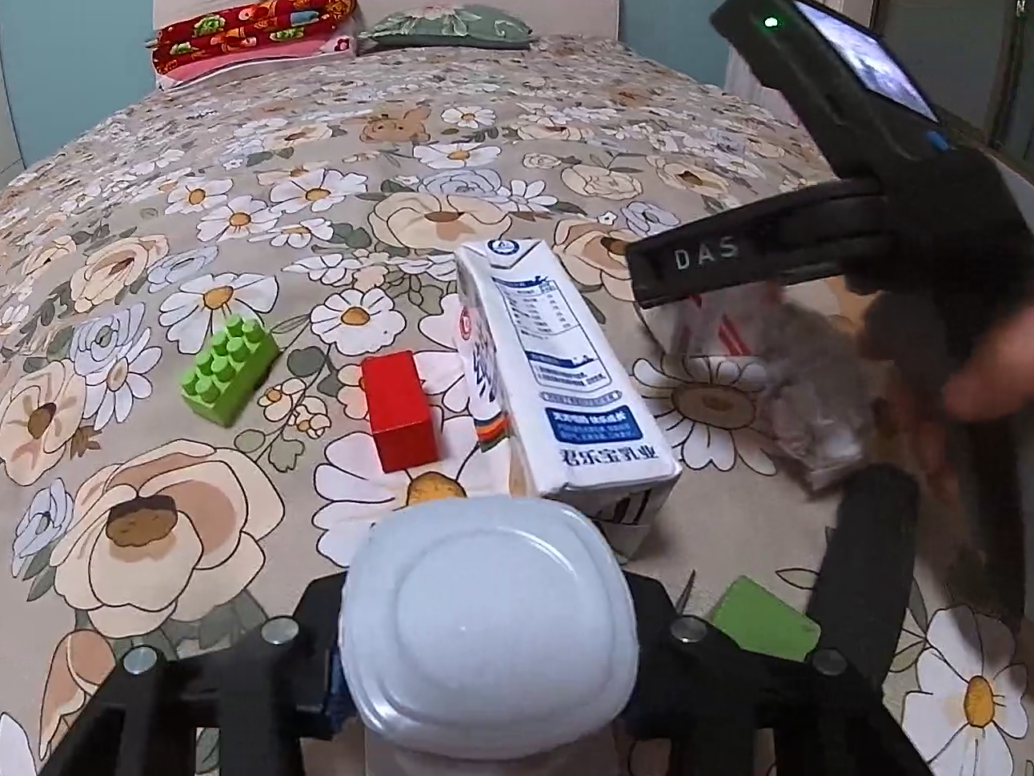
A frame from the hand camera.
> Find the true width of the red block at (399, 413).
2.1 cm.
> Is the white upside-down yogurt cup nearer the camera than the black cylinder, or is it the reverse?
The white upside-down yogurt cup.
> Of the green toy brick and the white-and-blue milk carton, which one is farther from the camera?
The green toy brick.
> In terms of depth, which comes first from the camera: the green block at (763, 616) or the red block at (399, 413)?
The green block.
